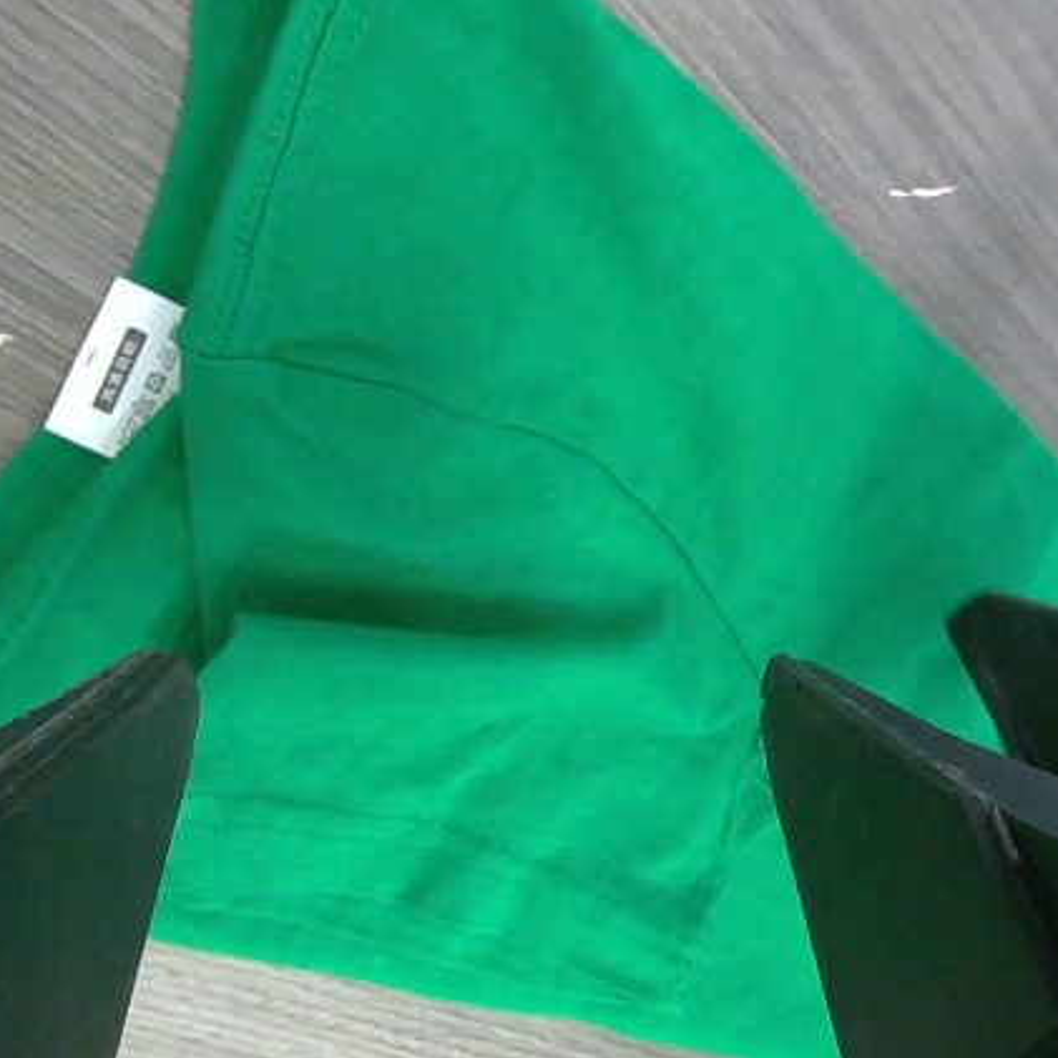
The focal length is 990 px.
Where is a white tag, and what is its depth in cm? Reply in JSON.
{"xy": [124, 375], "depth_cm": 17.9}
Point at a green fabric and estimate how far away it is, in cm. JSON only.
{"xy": [554, 430], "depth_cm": 21.6}
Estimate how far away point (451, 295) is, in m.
0.197
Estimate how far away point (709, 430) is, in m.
0.237
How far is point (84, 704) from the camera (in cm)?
11.9
